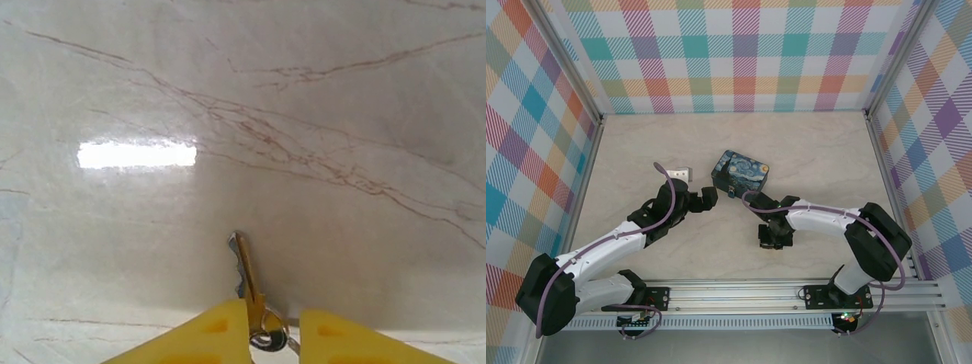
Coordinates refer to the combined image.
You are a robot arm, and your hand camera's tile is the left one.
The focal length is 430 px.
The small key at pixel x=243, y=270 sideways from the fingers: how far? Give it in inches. 0.3in to the left
